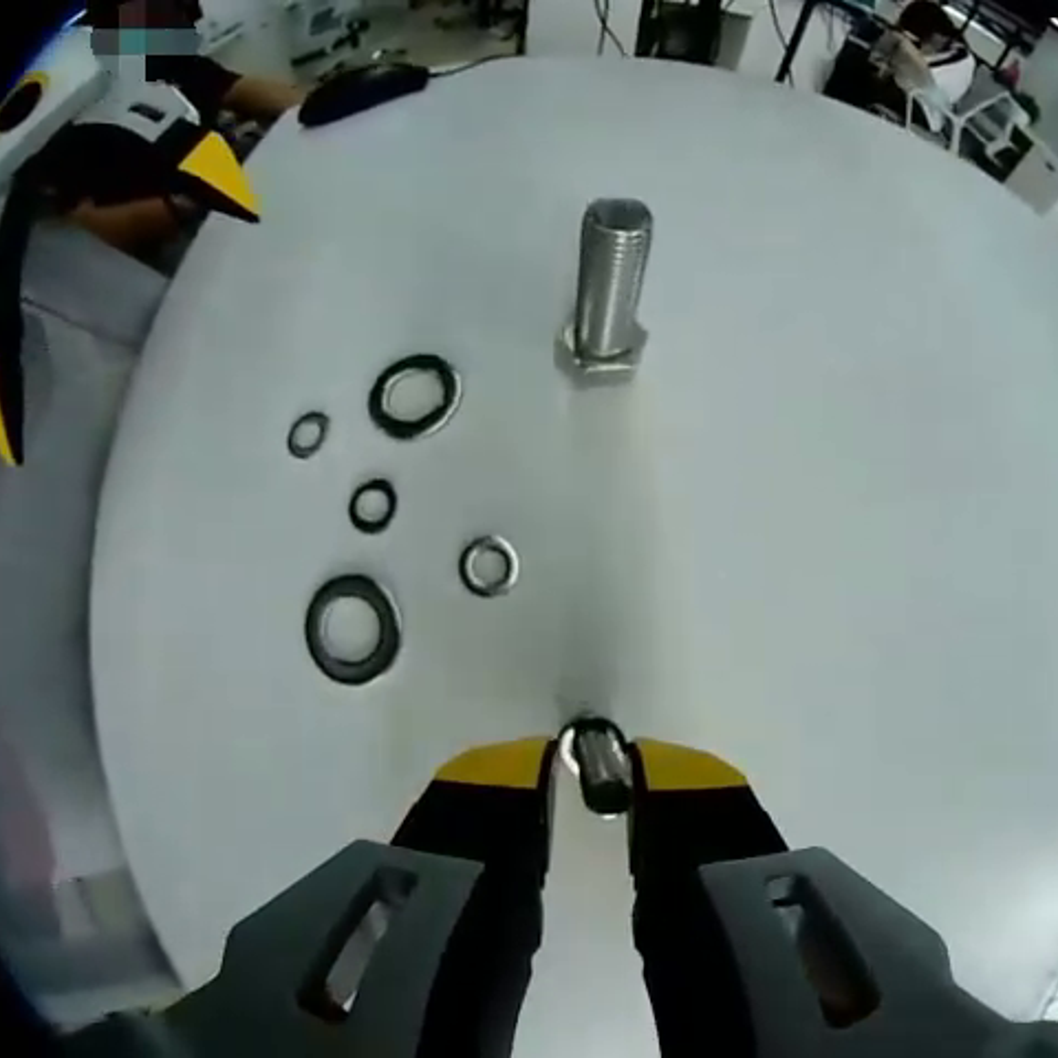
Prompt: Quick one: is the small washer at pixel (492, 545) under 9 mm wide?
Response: no

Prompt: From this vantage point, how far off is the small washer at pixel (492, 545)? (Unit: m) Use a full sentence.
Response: The depth of the small washer at pixel (492, 545) is 0.147 m.

